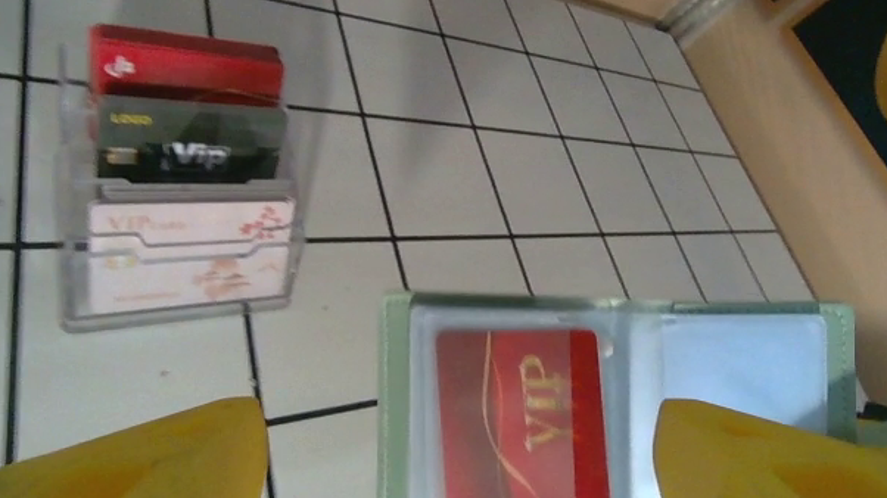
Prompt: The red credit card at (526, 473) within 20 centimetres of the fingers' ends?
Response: yep

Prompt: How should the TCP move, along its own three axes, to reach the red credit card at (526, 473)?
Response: right 2.1 centimetres; down 6.9 centimetres; forward 4.9 centimetres

